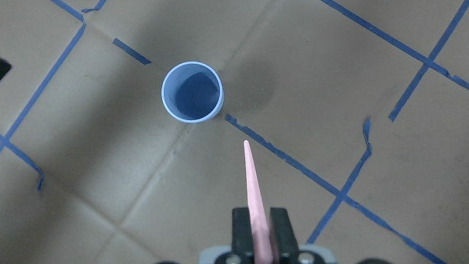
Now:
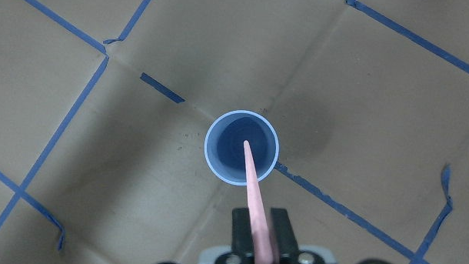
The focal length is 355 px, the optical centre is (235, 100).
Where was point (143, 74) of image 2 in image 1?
[115, 39]
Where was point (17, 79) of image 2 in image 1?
[3, 43]
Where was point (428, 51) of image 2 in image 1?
[356, 23]
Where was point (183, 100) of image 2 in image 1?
[149, 62]
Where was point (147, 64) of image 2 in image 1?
[119, 30]
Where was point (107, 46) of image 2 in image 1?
[84, 15]
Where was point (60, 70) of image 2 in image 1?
[42, 35]
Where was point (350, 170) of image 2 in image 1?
[289, 122]
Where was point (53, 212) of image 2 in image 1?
[33, 158]
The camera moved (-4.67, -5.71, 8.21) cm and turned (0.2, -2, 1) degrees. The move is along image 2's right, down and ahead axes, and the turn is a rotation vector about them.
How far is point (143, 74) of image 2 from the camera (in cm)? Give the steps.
Same point in image 1: (115, 39)
Lens distortion: small
Corrected for the turn = (115, 39) rotated by (-0.2, 2, -1) degrees = (128, 43)
Disparity in y = 43 - 74 = -31 px
Pixels from centre = 43 - 100 = -57 px
Depth = (focal length * move down - pixels from centre * move ahead) / disparity = (355 * (-5.71) - (-57) * 8.21) / (-31) = (-2027.05 - (-467.97)) / (-31) = -1559.08 / (-31) = 50.3 cm
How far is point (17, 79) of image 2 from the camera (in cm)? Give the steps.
Same point in image 1: (3, 43)
Lens distortion: small
Corrected for the turn = (3, 43) rotated by (-0.2, 2, -1) degrees = (19, 49)
Disparity in y = 49 - 79 = -30 px
Pixels from centre = 49 - 100 = -51 px
Depth = (focal length * move down - pixels from centre * move ahead) / disparity = (355 * (-5.71) - (-51) * 8.21) / (-30) = (-2027.05 - (-418.71)) / (-30) = -1608.34 / (-30) = 53.6 cm
